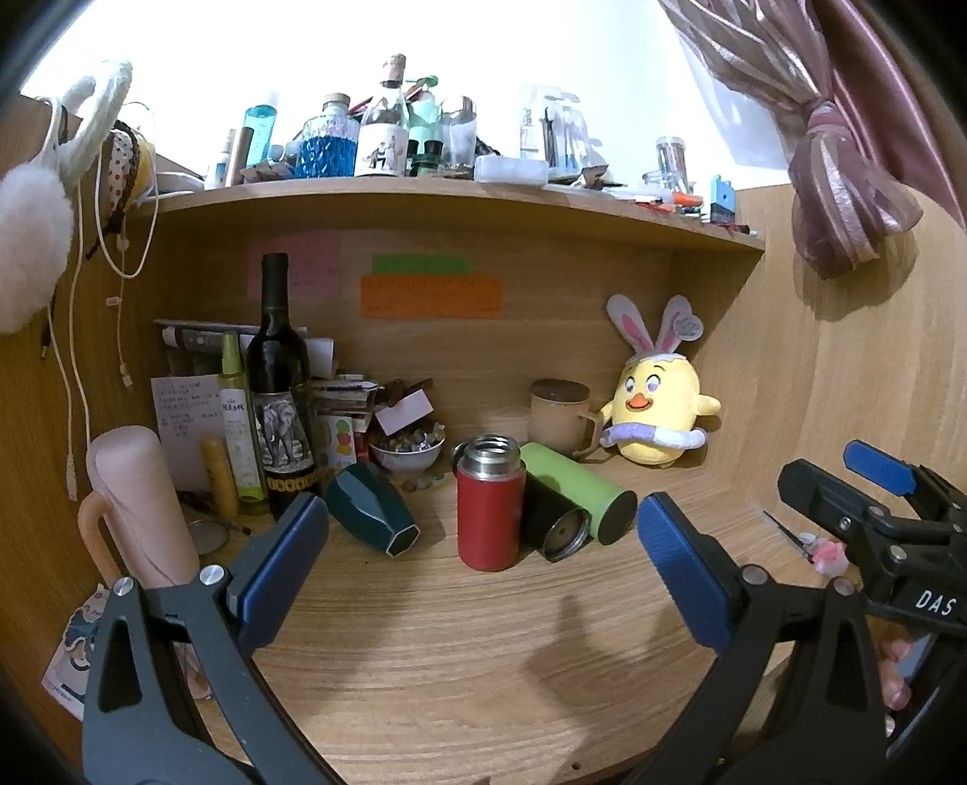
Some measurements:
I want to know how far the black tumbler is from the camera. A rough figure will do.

0.33 meters

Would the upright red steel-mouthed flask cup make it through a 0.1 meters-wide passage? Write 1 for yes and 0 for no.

1

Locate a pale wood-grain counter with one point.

(484, 653)

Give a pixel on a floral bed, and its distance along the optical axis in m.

No floral bed in view, so I can't say.

